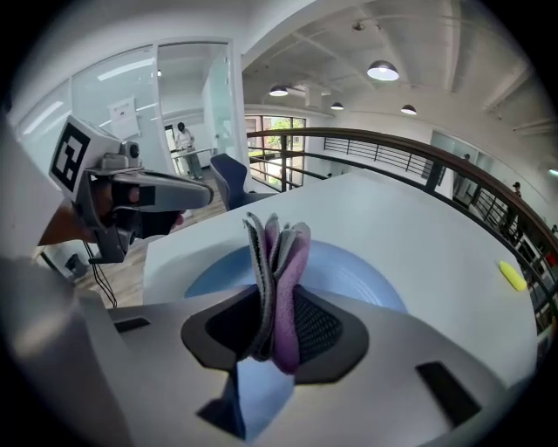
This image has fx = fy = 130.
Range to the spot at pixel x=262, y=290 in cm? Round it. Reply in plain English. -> The range from the camera to the spot at pixel x=262, y=290 is 9 cm.
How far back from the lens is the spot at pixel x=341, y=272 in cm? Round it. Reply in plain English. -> The z-distance from the camera to the spot at pixel x=341, y=272 is 16 cm.
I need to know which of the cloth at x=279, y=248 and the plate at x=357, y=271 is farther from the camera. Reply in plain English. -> Of the two, the cloth at x=279, y=248 and the plate at x=357, y=271, the farther is the plate.
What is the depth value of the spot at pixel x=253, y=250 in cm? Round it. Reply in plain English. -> The spot at pixel x=253, y=250 appears at a camera distance of 10 cm.
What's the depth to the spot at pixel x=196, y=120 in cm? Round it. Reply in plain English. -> The estimated depth of the spot at pixel x=196, y=120 from the camera is 337 cm.
